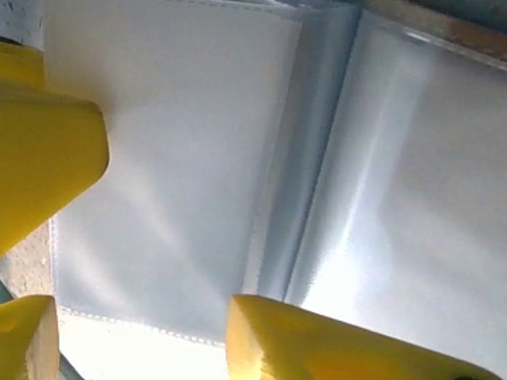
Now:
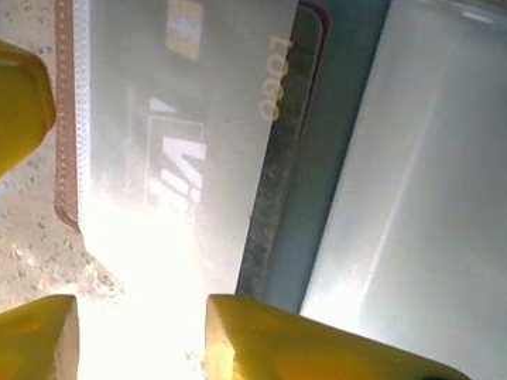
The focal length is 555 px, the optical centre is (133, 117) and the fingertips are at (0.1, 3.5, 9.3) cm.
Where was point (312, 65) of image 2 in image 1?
[302, 76]
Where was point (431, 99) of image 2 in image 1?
[385, 104]
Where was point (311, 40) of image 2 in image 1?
[300, 56]
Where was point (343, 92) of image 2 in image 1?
[323, 100]
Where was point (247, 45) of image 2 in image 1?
[253, 61]
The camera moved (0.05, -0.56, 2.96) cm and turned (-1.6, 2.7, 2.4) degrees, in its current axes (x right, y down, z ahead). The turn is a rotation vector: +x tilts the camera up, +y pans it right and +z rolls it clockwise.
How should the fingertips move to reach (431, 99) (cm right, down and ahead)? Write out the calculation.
Match in image 1: (385, 104)
Lens distortion: small
Without the rotation = (385, 104) rotated by (1.6, -2.7, -2.4) degrees = (353, 79)
Disparity in x = 353 - 431 = -78 px
Pixels from centre = 353 - 133 = 220 px
Depth = (focal length × move right - pixels from centre × move ahead) / disparity = (555 × 0.05 - 220 × 2.96) / (-78) = (27.75 - 651.2) / (-78) = -623.45 / (-78) = 8.0 cm
Right of the camera = (x - centre x) × depth / focal length = (431 - 133) × 8.0 / 555 = 4.3 cm
Down from the camera = (y - centre y) × depth / focal length = (99 - 117) × 8.0 / 555 = -0.3 cm
From the fingertips = (right, down, depth) - fingertips = (4.3, -0.3, 8.0) - (0.1, 3.5, 9.3) = (4.2, -3.8, -1.3) cm
If I closed now, would that point be between the fingertips? no
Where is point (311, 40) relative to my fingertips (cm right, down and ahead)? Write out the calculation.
Match in image 1: (300, 56)
Lens distortion: small
Without the rotation = (300, 56) rotated by (1.6, -2.7, -2.4) degrees = (269, 35)
Disparity in x = 269 - 311 = -42 px
Pixels from centre = 269 - 133 = 136 px
Depth = (focal length × move right - pixels from centre × move ahead) / disparity = (555 × 0.05 - 136 × 2.96) / (-42) = (27.75 - 402.56) / (-42) = -374.81 / (-42) = 8.9 cm
Right of the camera = (x - centre x) × depth / focal length = (311 - 133) × 8.9 / 555 = 2.9 cm
Down from the camera = (y - centre y) × depth / focal length = (40 - 117) × 8.9 / 555 = -1.2 cm
From the fingertips = (right, down, depth) - fingertips = (2.9, -1.2, 8.9) - (0.1, 3.5, 9.3) = (2.8, -4.7, -0.4) cm
If I closed now, would that point be between the fingertips? no
